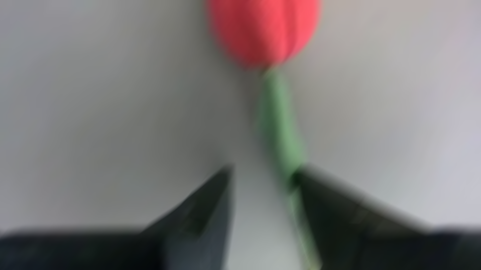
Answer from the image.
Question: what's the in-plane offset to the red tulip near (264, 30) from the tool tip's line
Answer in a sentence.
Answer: The offset is 0.1 in left and 2.4 in up.

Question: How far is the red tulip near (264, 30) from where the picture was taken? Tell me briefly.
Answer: 2.9 in from the camera.

